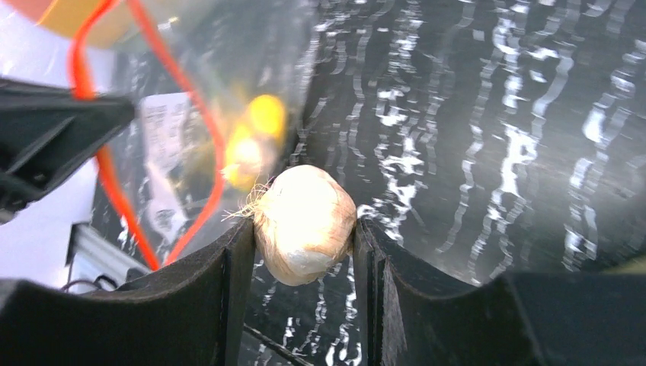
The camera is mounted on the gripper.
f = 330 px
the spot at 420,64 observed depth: 350 mm
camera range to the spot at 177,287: 69 mm
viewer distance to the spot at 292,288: 426 mm
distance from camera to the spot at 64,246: 686 mm
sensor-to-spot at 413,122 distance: 353 mm
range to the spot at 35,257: 648 mm
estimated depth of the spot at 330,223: 122 mm
